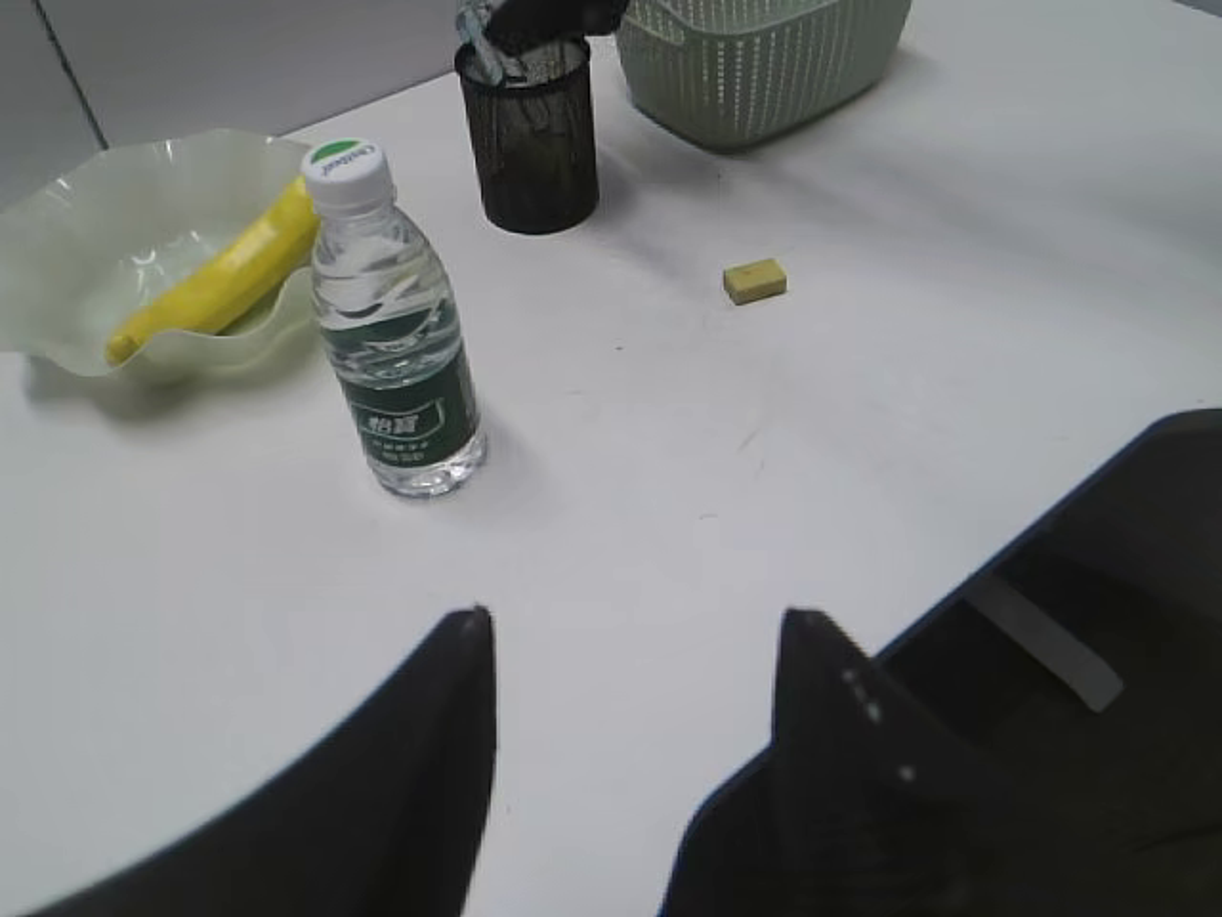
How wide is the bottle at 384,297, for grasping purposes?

Maybe 0.054 meters.

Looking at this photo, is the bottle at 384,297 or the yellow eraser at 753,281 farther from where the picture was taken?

Probably the yellow eraser.

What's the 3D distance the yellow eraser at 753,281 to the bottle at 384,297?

Roughly 0.240 meters.

